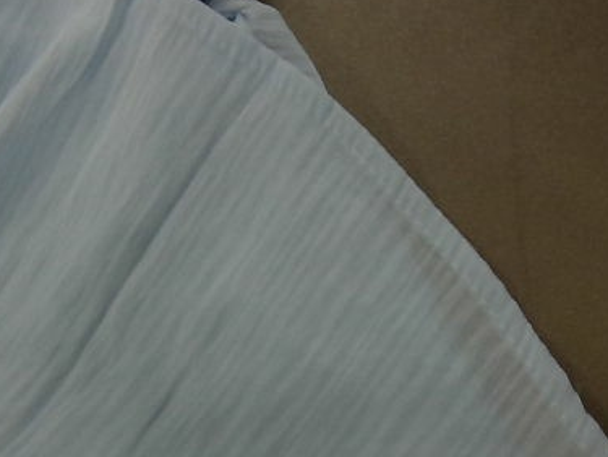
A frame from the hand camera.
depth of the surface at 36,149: 245 millimetres
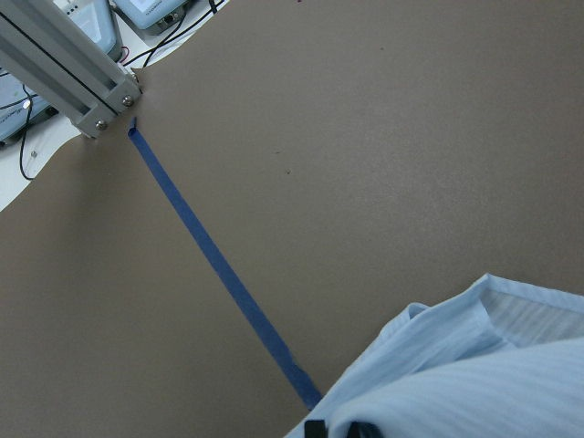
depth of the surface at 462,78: 260 millimetres
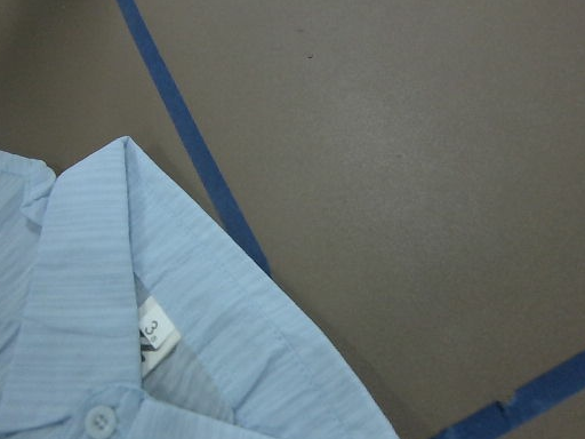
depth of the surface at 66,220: 249 millimetres
